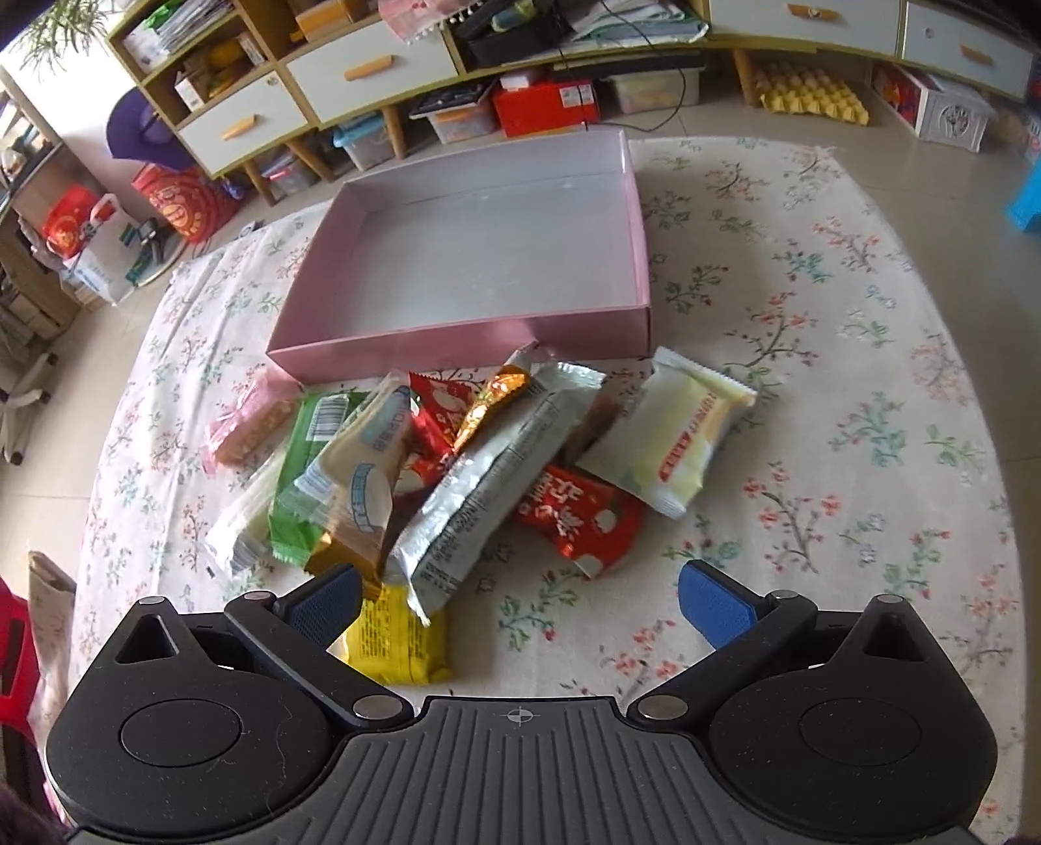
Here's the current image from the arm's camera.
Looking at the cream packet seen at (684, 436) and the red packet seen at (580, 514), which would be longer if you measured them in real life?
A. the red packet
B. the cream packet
B

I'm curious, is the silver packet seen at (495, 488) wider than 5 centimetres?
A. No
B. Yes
A

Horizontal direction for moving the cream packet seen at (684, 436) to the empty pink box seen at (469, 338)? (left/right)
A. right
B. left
B

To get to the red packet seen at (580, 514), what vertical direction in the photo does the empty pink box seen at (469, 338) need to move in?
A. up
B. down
B

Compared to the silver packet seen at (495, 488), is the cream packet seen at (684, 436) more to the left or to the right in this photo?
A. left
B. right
B

